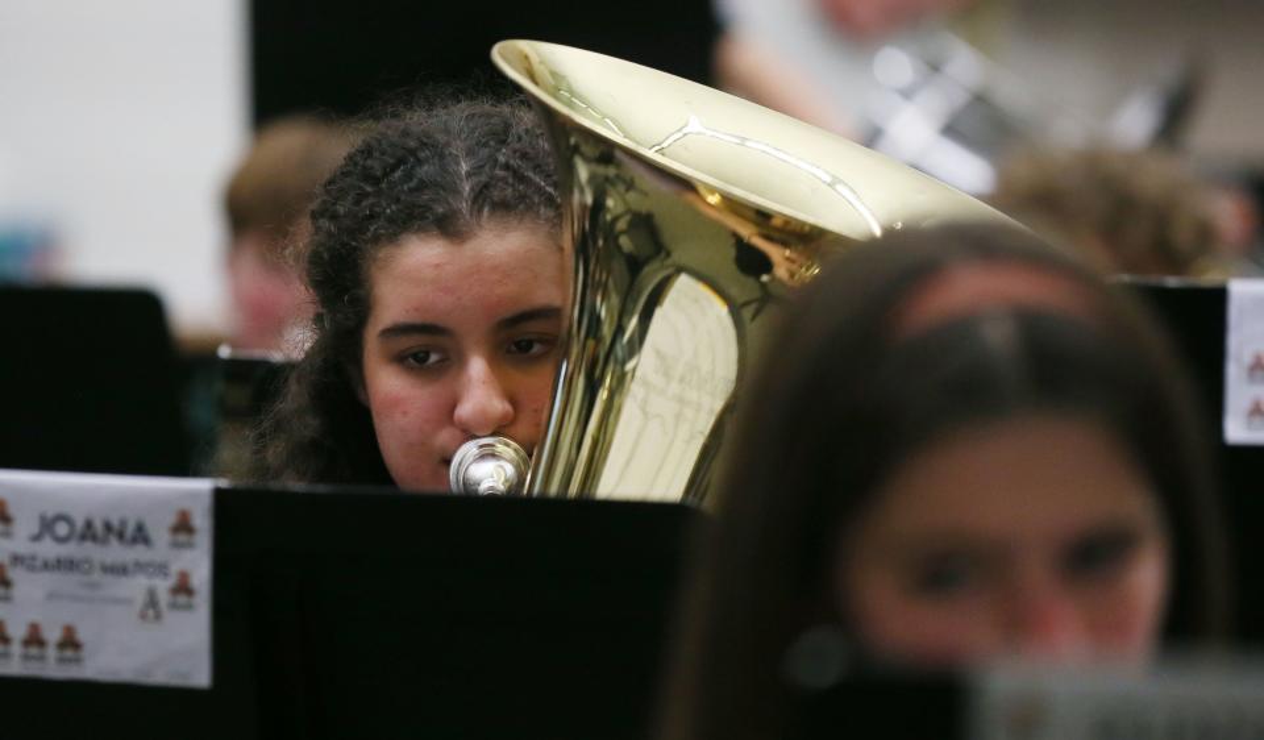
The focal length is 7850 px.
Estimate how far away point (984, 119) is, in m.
6.779
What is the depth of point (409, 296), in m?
4.122
